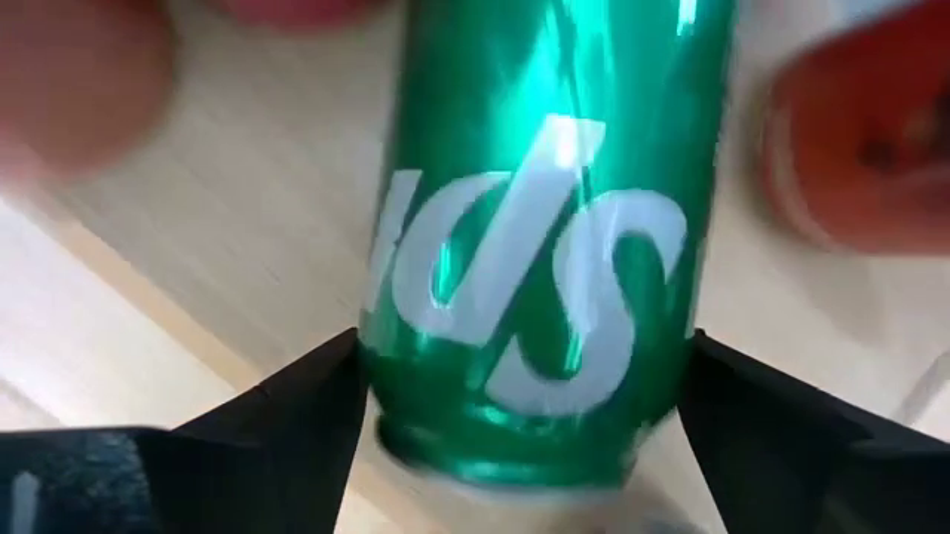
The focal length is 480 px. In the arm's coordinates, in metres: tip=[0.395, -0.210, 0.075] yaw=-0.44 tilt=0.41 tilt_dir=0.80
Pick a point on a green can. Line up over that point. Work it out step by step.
Green can: at (542, 223)
Going straight down, the gripper lands at: (526, 351)
Offset right in the picture ≈ -0.006 m, ignoring height (the point only appears right of the landing spot because of the viewpoint)
Offset up in the picture ≈ 0.025 m
Picture right, in the arm's axes = (cos(yaw), sin(yaw)) = (cos(-0.44), sin(-0.44)) = (0.905, -0.426)
Picture up, in the arm's axes = (-sin(yaw), cos(yaw)) = (0.426, 0.905)
Move = offset right × picture right + offset up × picture up = -0.006 × (0.905, -0.426) + 0.025 × (0.426, 0.905) = (0.005, 0.025) m
Target = tip + move = (0.395, -0.210) + (0.005, 0.025) = (0.400, -0.185) m
Distance to move = √(0.005² + 0.025²) = 0.025 m
Already lined up (within 0.02 m)? 0.025 ≥ 0.02, so no
